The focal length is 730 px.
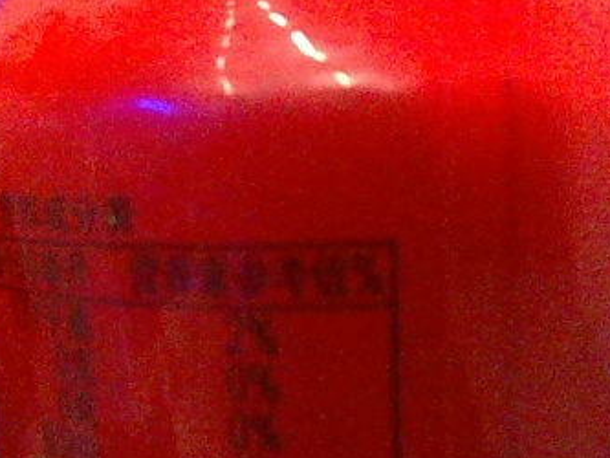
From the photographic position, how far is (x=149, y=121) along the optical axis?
51 mm

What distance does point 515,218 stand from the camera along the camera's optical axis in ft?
0.18

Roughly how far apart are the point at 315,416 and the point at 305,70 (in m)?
0.02

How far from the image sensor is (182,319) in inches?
2.03

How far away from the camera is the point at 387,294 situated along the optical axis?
0.05 m

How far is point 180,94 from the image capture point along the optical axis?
51mm

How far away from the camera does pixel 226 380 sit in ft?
0.17

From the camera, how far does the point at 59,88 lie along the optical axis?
0.177ft

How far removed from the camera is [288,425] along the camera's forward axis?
52mm

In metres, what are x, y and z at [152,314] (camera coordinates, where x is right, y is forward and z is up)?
(-0.011, 0.052, -0.006)

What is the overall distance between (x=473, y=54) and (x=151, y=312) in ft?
0.10

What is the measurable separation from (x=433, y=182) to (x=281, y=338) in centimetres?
1.5

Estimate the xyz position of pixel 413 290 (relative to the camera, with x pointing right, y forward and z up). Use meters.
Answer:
(0.007, 0.053, -0.004)

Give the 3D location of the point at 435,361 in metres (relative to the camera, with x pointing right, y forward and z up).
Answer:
(0.009, 0.054, -0.009)

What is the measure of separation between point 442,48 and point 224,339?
0.03m

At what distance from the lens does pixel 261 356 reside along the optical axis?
2.03 inches

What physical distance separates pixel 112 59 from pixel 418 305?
0.094 feet
